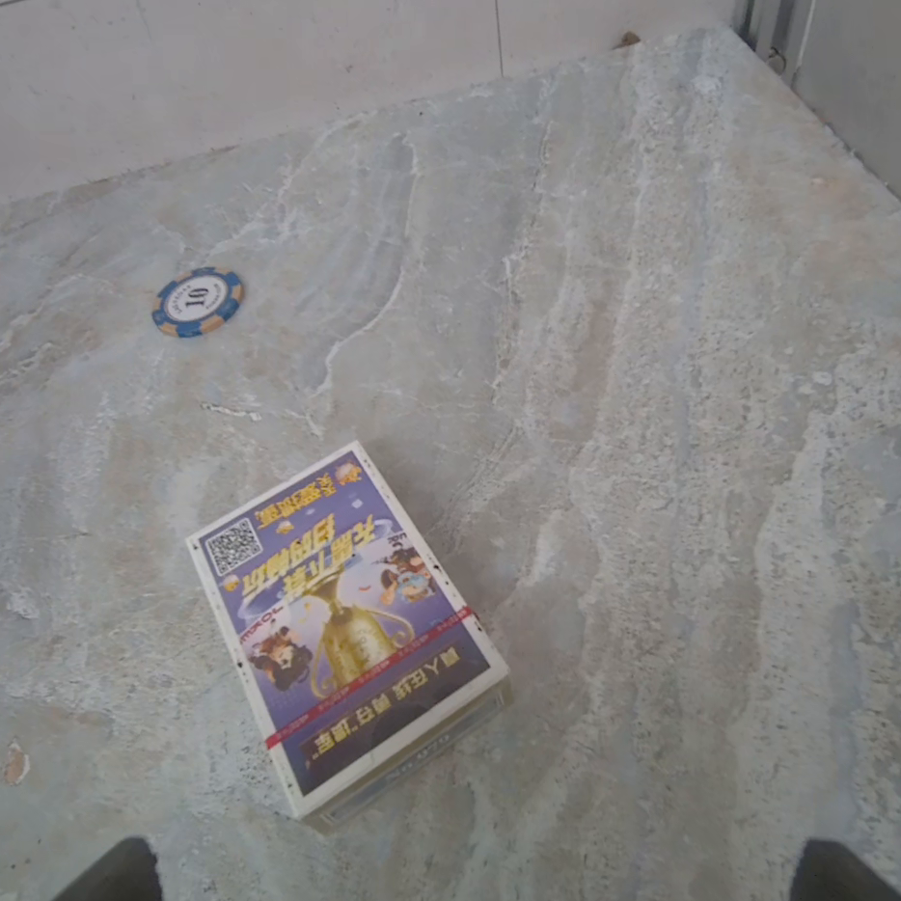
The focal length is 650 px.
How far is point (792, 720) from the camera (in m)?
0.165
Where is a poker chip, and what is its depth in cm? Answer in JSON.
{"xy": [196, 301], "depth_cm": 29.0}
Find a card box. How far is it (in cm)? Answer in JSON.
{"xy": [350, 629], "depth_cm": 17.3}
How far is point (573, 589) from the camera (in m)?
0.192
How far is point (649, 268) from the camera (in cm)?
26.4
